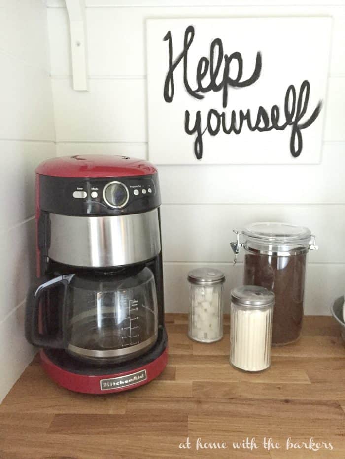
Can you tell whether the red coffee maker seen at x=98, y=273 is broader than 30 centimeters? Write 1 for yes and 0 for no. 0
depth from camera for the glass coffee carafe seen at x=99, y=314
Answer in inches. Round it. Approximately 37 inches.
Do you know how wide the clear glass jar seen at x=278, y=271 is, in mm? Approximately 108 millimeters.
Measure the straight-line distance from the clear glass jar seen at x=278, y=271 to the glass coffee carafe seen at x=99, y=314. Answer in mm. Approximately 318 millimeters.
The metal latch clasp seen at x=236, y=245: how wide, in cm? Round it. Approximately 2 centimeters.
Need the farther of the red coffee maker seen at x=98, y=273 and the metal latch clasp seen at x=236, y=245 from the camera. The metal latch clasp.
